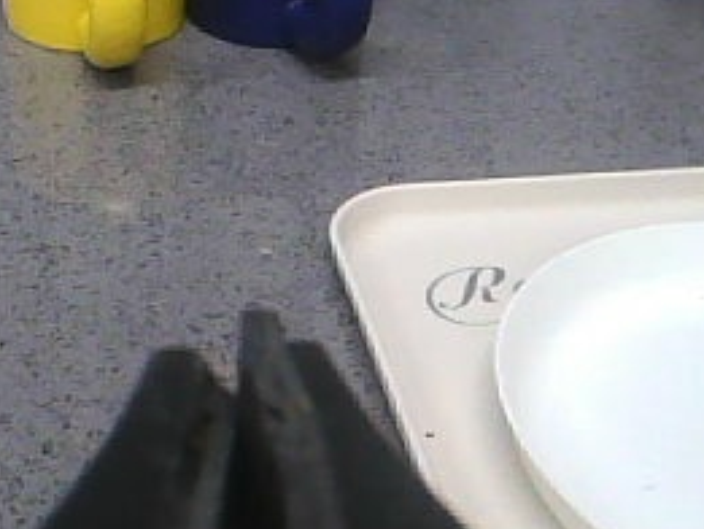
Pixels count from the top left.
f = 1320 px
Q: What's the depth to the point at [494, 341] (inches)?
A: Somewhere near 16.9 inches.
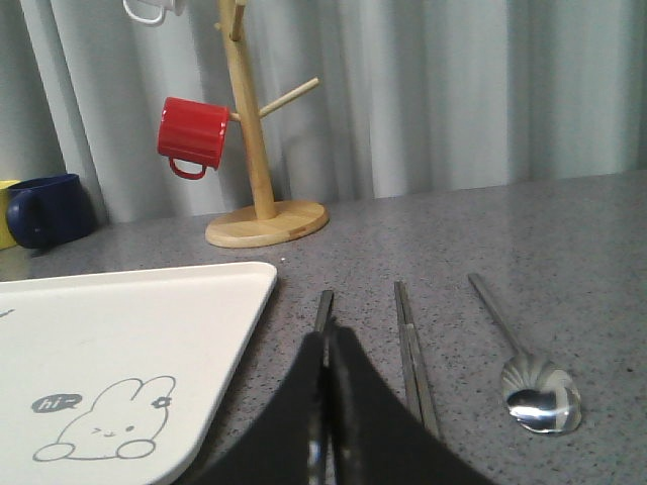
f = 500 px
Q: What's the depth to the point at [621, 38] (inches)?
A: Somewhere near 23.0 inches.
